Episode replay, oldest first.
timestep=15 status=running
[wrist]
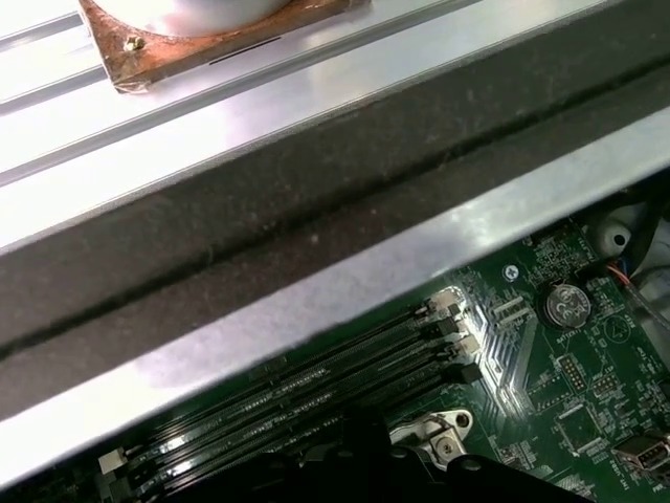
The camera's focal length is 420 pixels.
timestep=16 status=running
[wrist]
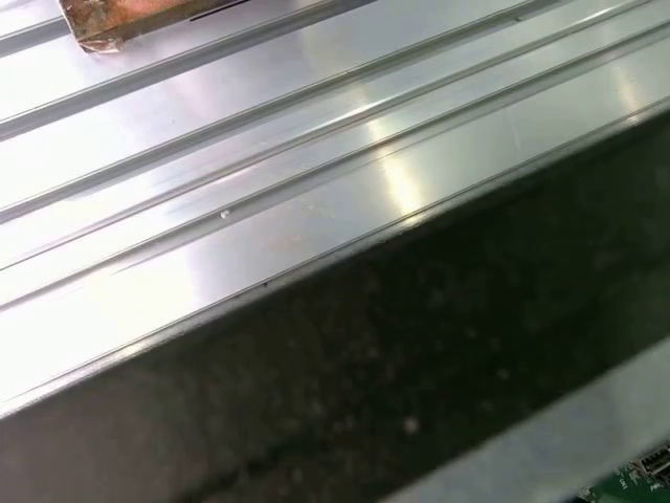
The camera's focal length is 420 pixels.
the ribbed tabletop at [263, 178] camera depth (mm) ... 195
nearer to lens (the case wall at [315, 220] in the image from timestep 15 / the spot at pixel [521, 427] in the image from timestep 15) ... case wall at [315, 220] in the image from timestep 15
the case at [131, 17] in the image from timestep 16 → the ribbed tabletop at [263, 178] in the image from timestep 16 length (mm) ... 98
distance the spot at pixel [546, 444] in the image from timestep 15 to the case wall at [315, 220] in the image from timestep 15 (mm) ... 186
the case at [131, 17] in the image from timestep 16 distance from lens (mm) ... 193
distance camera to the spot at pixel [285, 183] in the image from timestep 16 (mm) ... 196
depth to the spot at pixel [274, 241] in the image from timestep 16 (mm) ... 192
